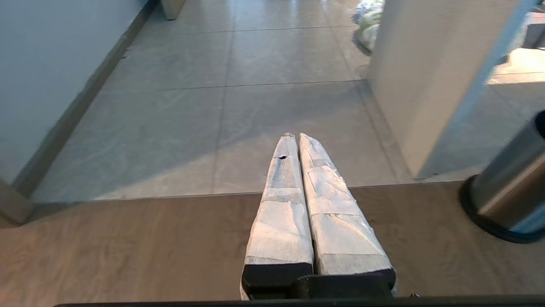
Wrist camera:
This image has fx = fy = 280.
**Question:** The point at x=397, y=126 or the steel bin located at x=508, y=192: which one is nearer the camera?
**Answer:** the steel bin located at x=508, y=192

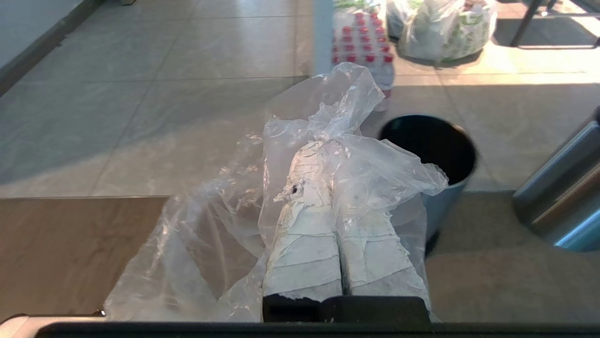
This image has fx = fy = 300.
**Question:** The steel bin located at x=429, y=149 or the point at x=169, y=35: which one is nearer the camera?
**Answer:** the steel bin located at x=429, y=149

